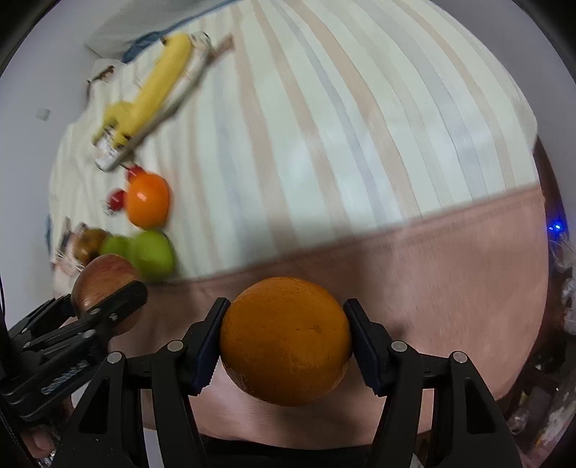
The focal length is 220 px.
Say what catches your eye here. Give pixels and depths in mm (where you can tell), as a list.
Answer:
- pink band (396, 259)
- orange (286, 340): 74 mm
- cloth (360, 126): 165 mm
- blue light (556, 227)

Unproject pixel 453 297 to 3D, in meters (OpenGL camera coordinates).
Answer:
(0.138, -0.046, -0.140)

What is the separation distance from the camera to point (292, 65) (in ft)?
0.568

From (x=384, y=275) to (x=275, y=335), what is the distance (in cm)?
11.9

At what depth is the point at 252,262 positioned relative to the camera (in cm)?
18.8

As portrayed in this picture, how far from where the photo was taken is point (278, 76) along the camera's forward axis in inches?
6.94

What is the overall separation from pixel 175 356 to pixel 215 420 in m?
0.229

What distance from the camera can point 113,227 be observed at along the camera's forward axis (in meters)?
0.239

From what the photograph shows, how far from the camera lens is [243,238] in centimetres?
18.9

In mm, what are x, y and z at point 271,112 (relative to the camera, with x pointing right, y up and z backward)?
(-13, 118, -179)

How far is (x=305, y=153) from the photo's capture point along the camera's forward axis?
174 mm

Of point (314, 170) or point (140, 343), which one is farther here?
point (140, 343)

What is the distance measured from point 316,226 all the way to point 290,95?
12.5cm

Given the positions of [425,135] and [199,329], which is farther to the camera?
[425,135]

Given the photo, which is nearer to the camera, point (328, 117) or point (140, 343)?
point (328, 117)

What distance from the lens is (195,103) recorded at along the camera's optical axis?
20.3 centimetres

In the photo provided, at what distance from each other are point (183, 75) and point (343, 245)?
273 millimetres

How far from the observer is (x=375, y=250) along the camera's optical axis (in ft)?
0.539
